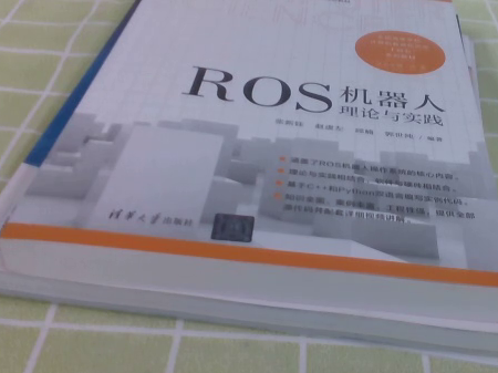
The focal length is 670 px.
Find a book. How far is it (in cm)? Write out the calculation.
Position in the image: (282, 159)
Opposite edges: (51, 122), (495, 182)
Size in the image = √((495 - 51)² + (182 - 122)²) = 448 px
True size ≈ 21.3 cm
Distance from the camera = focal length × true size / size in the image = 670 × 21.3 / 448 = 31.9 cm
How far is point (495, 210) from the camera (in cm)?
28.7
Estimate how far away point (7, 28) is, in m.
0.451
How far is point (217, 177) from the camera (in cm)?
29.3
